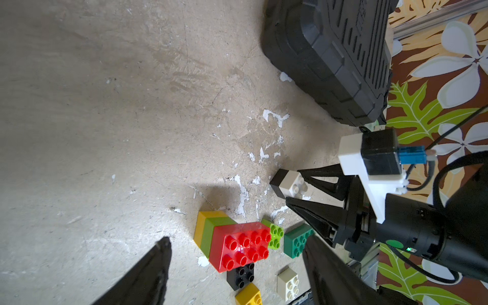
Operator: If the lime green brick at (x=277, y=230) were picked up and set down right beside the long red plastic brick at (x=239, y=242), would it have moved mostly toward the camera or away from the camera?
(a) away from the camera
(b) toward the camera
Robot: (b) toward the camera
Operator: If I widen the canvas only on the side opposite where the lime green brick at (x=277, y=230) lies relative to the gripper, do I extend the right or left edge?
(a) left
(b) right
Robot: (a) left
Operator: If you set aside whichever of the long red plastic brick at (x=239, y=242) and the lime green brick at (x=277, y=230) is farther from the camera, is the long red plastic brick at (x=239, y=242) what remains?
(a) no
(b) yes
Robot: (b) yes
